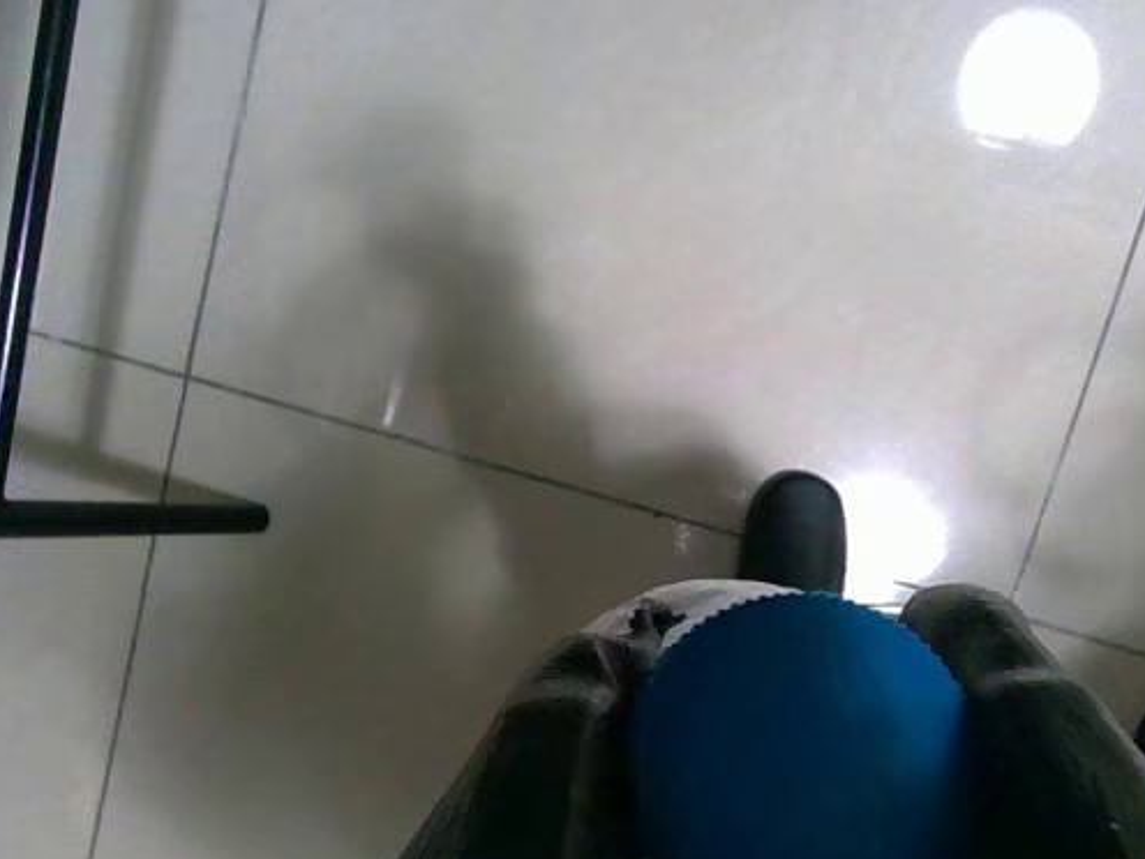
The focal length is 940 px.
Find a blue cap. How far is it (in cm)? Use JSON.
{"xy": [795, 737], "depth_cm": 7.3}
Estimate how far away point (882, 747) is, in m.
0.07
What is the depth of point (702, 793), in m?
0.07
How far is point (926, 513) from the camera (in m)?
0.61
